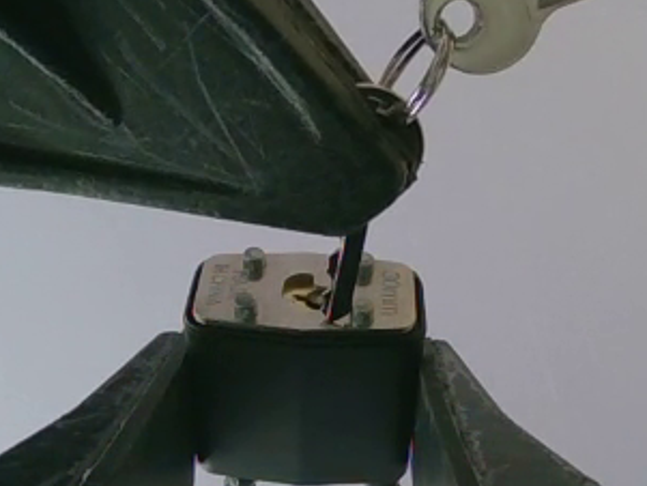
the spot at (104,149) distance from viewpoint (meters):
0.113
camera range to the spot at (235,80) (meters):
0.106
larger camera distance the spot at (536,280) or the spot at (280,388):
spot at (536,280)
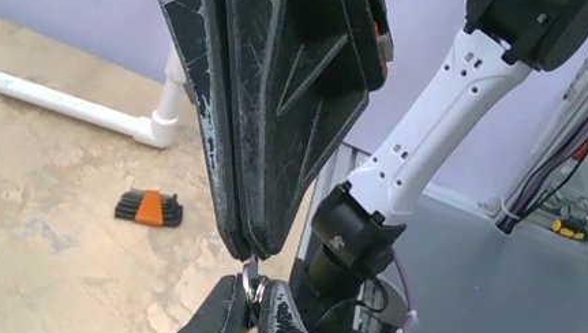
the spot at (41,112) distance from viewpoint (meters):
0.757
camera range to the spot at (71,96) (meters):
0.757
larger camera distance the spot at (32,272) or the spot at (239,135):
spot at (32,272)
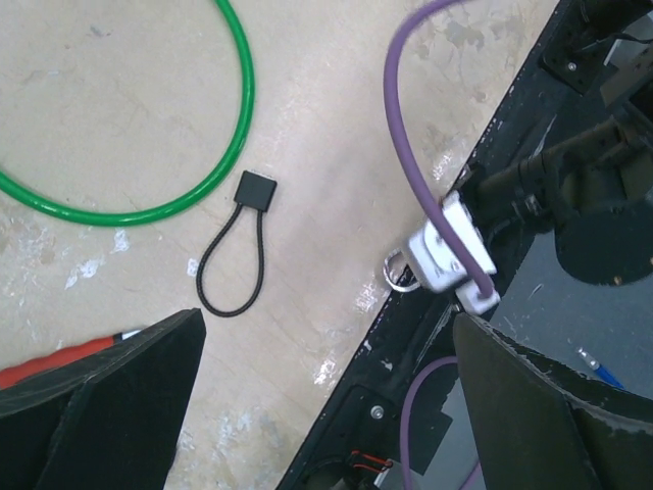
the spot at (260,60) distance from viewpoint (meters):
0.439
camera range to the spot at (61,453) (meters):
0.076
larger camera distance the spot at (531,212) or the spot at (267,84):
spot at (267,84)
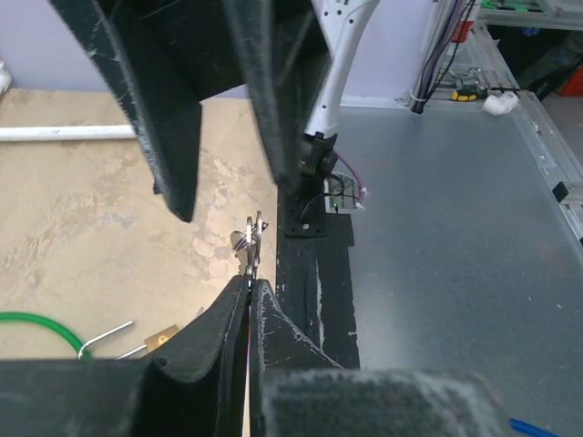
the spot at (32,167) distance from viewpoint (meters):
0.683
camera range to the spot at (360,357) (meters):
0.520
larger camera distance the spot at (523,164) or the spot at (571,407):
spot at (523,164)
